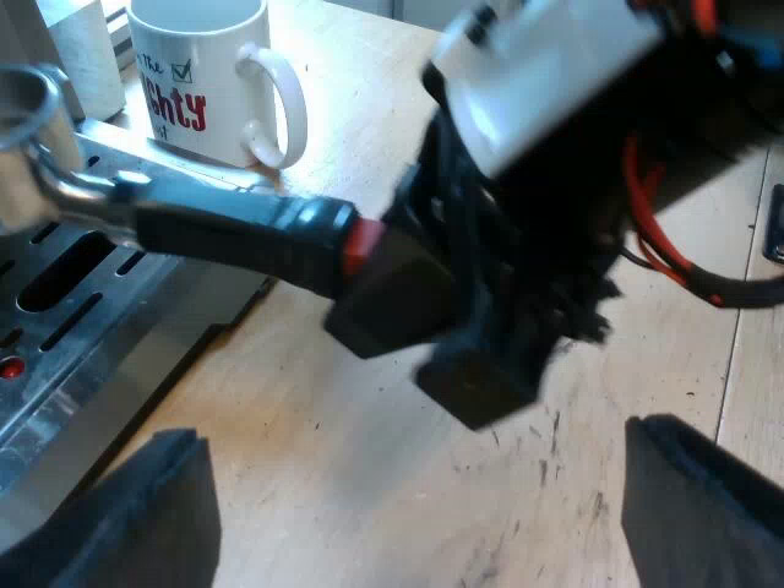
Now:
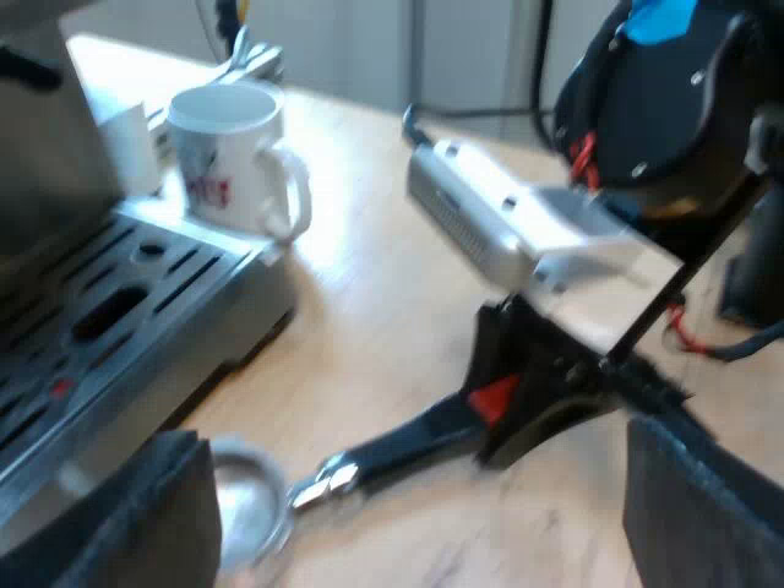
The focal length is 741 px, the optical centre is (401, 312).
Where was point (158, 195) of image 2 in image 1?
[121, 116]
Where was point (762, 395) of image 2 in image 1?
out of view
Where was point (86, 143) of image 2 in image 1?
[31, 54]
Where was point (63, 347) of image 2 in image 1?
[16, 314]
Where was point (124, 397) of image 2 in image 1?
[95, 378]
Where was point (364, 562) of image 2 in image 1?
[388, 565]
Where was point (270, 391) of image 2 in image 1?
[266, 355]
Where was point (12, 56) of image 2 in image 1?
out of view
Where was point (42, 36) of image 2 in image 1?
out of view
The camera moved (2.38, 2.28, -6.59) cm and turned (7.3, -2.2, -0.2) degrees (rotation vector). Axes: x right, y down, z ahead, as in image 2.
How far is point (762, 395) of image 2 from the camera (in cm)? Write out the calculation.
In image 1: out of view, so can't triangulate
Depth ~ 45.8 cm
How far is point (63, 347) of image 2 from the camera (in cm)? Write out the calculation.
In image 1: (16, 314)
Lens distortion: small
With the camera's turn undone = (16, 314) rotated by (-7.3, 2.2, 0.2) degrees = (48, 407)
Shift in y = 407 - 347 = 60 px
Pixels from centre = 407 - 312 = 95 px
Depth = (focal length * move down - pixels from centre * move ahead) / shift = (741 * 2.28 - 95 * (-6.59)) / 60 = (1689.48 - (-626.05)) / 60 = 2315.53 / 60 = 38.6 cm
